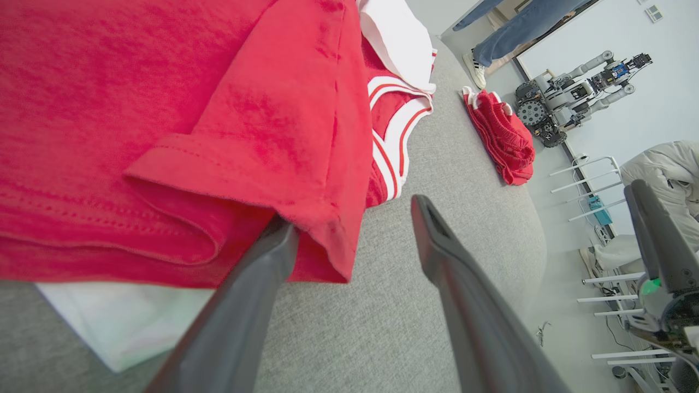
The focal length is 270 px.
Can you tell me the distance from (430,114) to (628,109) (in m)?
3.541

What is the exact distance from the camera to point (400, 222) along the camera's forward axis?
198 millimetres

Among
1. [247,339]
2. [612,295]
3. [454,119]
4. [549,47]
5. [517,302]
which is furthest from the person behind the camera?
[549,47]

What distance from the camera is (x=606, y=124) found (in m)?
2.648

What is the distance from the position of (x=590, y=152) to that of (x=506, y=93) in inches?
50.94

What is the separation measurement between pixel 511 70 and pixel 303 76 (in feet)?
12.403

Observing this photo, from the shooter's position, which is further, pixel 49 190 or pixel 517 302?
pixel 517 302

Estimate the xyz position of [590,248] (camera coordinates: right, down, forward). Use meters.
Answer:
(2.256, 0.561, 2.404)

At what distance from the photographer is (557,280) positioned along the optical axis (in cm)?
170.4

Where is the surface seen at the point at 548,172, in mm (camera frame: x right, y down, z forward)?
(1838, -152, 2404)

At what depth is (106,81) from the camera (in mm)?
85

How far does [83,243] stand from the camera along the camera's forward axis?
0.246 ft

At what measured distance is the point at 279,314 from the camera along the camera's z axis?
0.401ft

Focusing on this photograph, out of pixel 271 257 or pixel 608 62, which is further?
pixel 608 62

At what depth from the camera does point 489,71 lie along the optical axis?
95.23 inches

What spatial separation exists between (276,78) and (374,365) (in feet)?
0.516

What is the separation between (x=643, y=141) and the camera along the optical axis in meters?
2.507

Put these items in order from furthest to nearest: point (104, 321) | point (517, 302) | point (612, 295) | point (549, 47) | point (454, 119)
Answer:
point (549, 47) > point (612, 295) > point (454, 119) > point (517, 302) > point (104, 321)

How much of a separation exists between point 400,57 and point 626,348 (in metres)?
3.166

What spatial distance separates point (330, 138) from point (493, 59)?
2247 millimetres

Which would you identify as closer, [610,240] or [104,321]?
[104,321]

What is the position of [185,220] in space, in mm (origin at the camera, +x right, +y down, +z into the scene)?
(-55, 11, 90)

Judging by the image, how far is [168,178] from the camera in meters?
0.083
